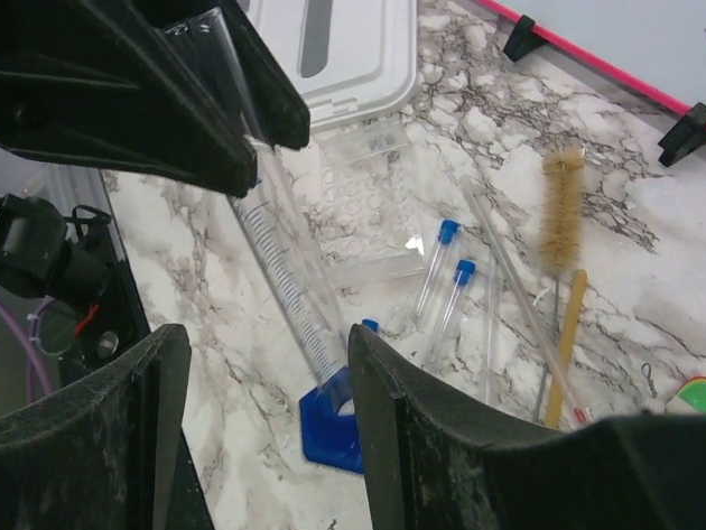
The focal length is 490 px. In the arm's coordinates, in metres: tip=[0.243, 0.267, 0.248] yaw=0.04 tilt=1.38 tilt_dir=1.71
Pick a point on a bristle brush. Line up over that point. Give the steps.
Bristle brush: at (563, 163)
Spot straight below the gripper: (433, 441)
Error right in the image ≈ 0.123 m
Error up in the image ≈ 0.173 m
Image right, in the arm's axes = (cos(yaw), sin(yaw)) = (cos(0.04), sin(0.04)) = (0.999, 0.040)
Image up, in the arm's axes = (-sin(yaw), cos(yaw)) = (-0.040, 0.999)
Move = error right · image right + error up · image up = 0.123 · (0.999, 0.040) + 0.173 · (-0.040, 0.999) = (0.116, 0.178) m
New position = tip + move = (0.243, 0.267) + (0.116, 0.178) = (0.359, 0.445) m
Length of the move = √(0.116² + 0.178²) = 0.212 m
Lined up to begin with (within 0.02 m)? 0.212 ≥ 0.02, so no
